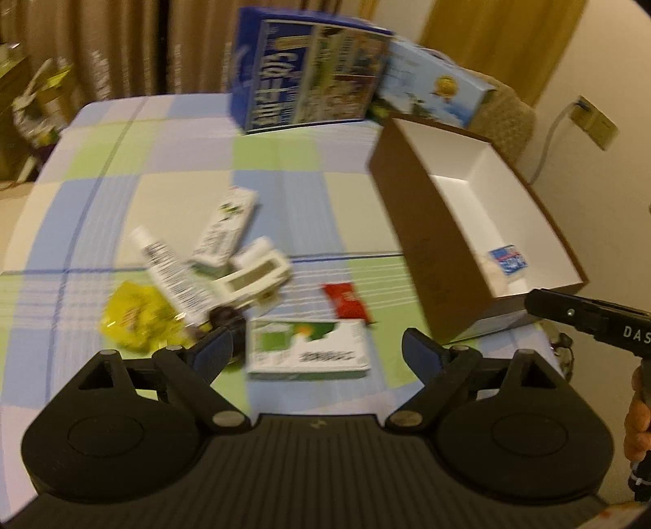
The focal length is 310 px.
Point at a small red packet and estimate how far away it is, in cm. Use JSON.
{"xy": [349, 307], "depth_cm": 32.0}
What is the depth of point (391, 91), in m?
0.575
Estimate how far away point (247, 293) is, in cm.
30.4
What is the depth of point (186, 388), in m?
0.071
